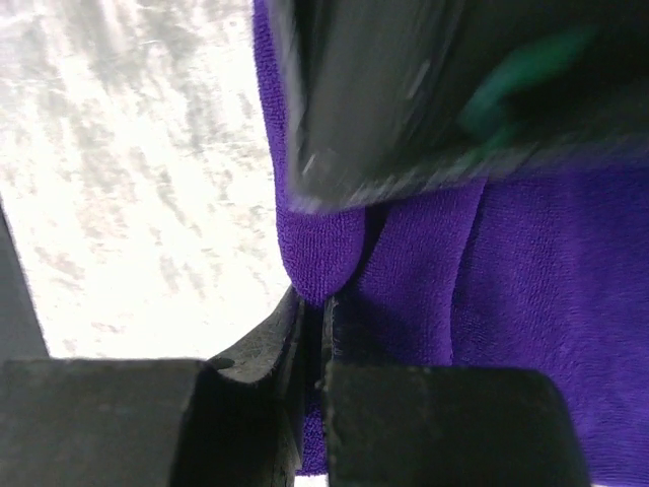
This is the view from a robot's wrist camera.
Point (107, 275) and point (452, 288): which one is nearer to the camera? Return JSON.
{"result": "point (452, 288)"}

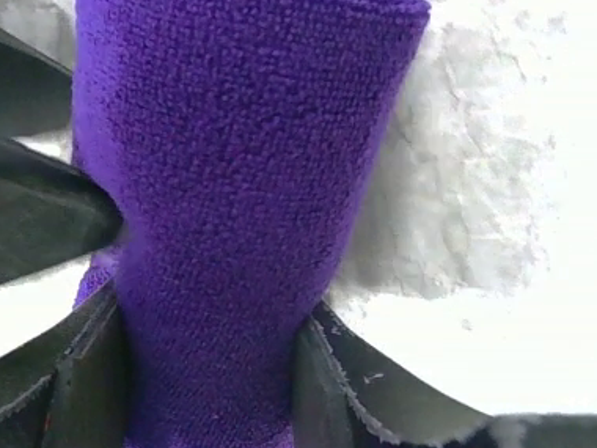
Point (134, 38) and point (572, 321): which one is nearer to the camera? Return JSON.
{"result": "point (134, 38)"}

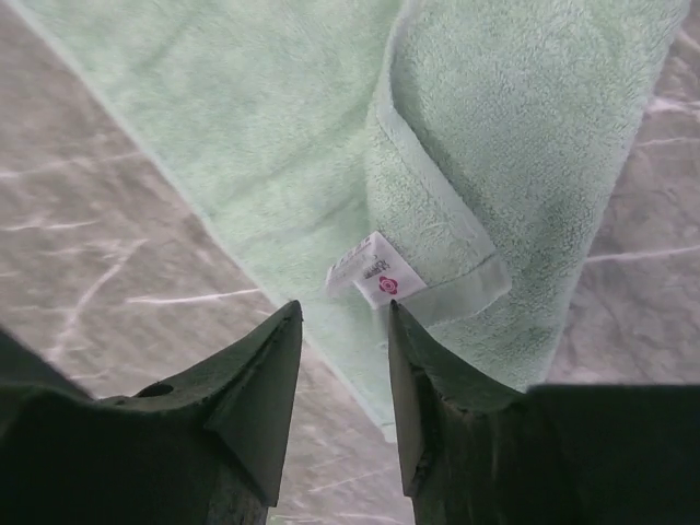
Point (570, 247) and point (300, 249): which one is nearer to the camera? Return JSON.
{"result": "point (570, 247)"}

